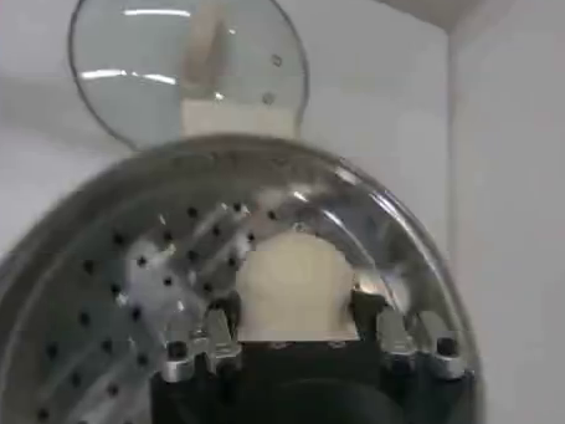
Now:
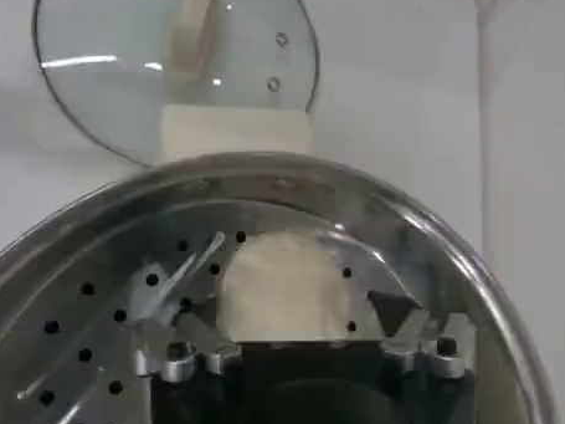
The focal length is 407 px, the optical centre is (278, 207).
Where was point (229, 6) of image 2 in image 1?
[232, 31]
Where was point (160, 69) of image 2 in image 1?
[174, 82]
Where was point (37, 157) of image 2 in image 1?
[67, 149]
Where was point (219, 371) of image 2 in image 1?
moved
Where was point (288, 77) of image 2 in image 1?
[281, 93]
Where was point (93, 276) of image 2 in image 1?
[124, 228]
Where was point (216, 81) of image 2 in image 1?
[219, 96]
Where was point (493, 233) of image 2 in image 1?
[457, 233]
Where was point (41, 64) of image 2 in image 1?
[75, 73]
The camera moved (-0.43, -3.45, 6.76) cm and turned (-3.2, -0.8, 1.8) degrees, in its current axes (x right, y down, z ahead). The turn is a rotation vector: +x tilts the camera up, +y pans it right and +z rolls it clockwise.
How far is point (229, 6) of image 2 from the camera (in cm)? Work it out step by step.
In image 1: (232, 31)
Lens distortion: small
With the camera's turn undone = (232, 31) rotated by (3.2, 0.8, -1.8) degrees = (231, 5)
Disparity in x = 231 - 229 = 2 px, too small to triangulate
Depth by eye ~ 45.1 cm
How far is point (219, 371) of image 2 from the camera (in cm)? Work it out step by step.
In image 1: it moved, so can't triangulate
Depth by eye ~ 11.8 cm
